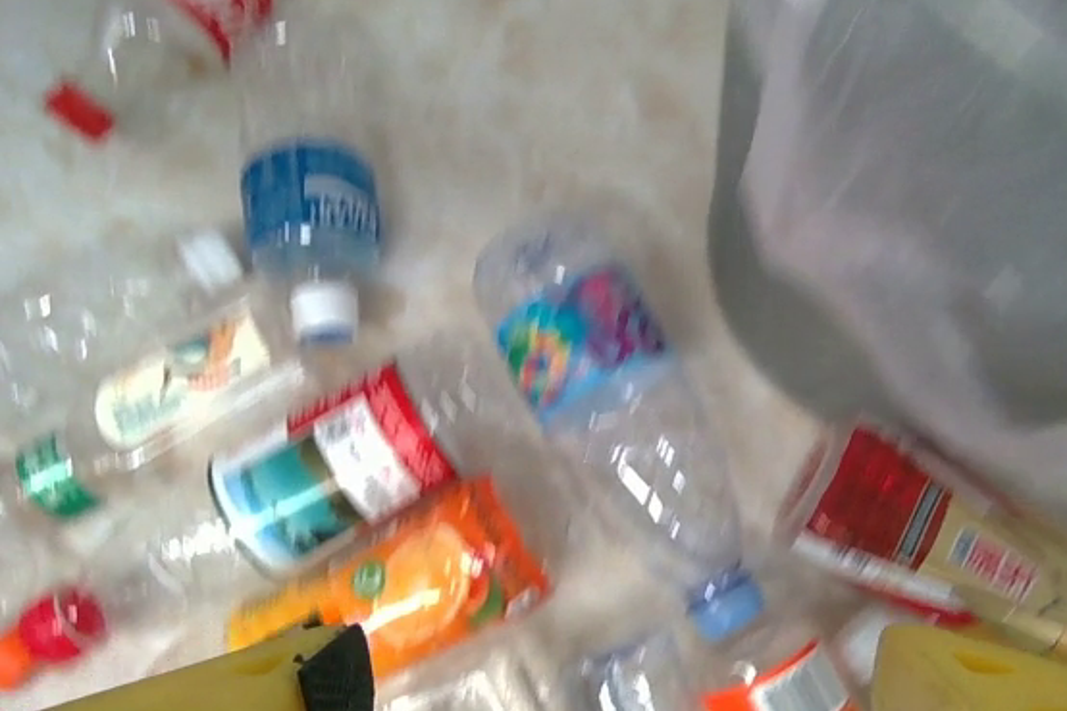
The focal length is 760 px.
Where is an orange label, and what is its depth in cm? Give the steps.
Pixel: (451, 569)
Edge pixels: (355, 555), (417, 660)
Span in pixels = √((417 − 355)² + (660 − 555)²) = 122 px
Physical span ≈ 5.0 cm
Distance from the camera = focal length × physical span / span in pixels = 760 × 5.0 / 122 = 31.1 cm
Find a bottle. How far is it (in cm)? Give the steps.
Pixel: (311, 180)
Edge pixels: (241, 184), (373, 177)
Span in pixels = √((373 − 241)² + (184 − 177)²) = 132 px
Physical span ≈ 6.1 cm
Distance from the camera = focal length × physical span / span in pixels = 760 × 6.1 / 132 = 35.1 cm
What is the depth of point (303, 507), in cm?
31.2
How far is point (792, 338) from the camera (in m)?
0.316
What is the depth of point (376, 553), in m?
0.310
